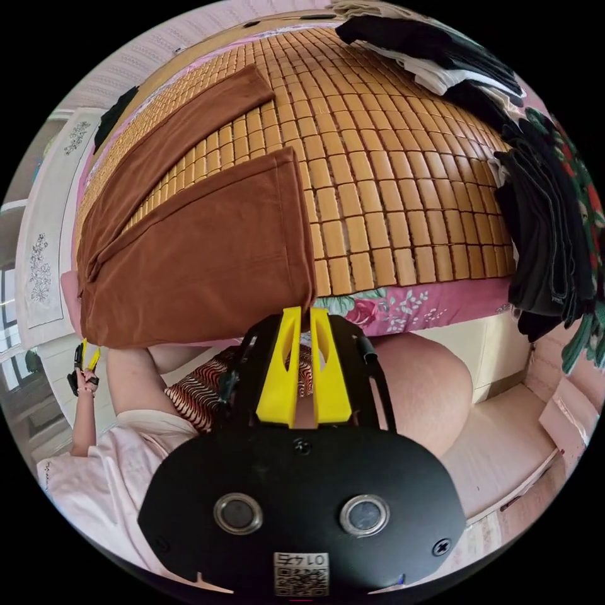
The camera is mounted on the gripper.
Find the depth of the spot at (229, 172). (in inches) It's 6.2 in away.
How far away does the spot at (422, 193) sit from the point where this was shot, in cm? 13.8 cm.
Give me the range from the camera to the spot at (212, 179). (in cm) The depth is 16.2 cm.
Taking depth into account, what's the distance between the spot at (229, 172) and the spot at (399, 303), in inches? Just about 9.4 in.
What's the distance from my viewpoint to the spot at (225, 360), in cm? Looks like 46.8 cm.
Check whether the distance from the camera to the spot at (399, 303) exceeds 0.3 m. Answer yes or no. No.
